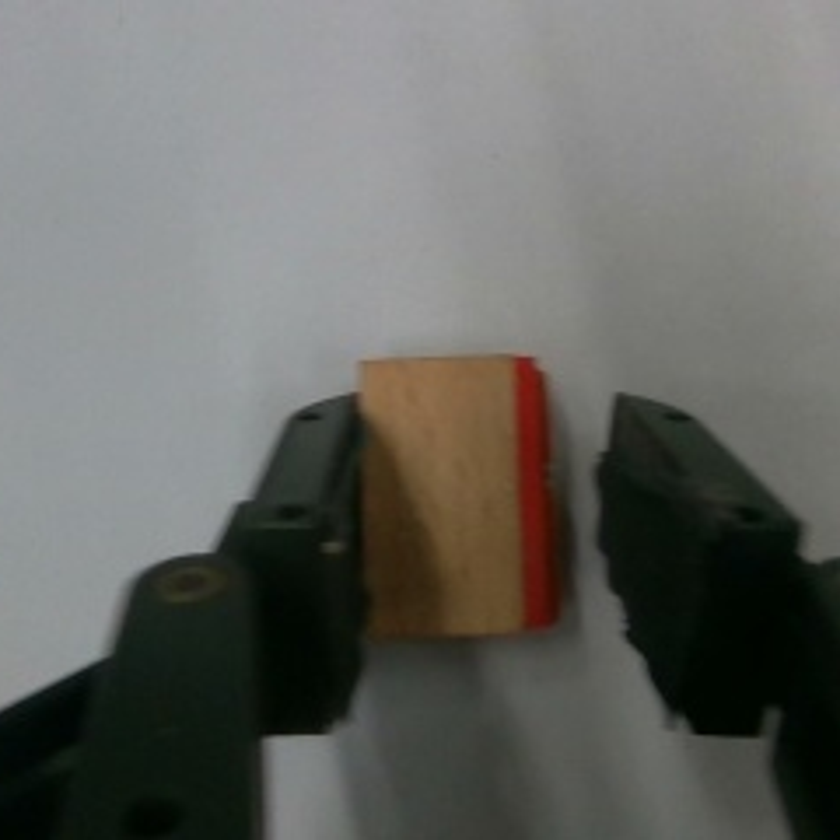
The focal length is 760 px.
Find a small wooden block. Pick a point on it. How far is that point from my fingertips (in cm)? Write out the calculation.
Where the fingertips would meet: at (468, 463), depth ≈ 11.2 cm
Small wooden block: at (456, 505), depth ≈ 8.6 cm
Forward = object depth − fingertip depth = 8.6 − 11.2 = -2.6 cm
Right of the fingertips ≈ -0.3 cm
Down from the fingertips ≈ 0.3 cm
Total distance = √(forward² + right² + down²) = √((-2.6)² + (-0.3)² + 0.3²) = 2.6 cm
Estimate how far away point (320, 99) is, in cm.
12.0
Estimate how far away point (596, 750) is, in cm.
10.5
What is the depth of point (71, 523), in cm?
11.1
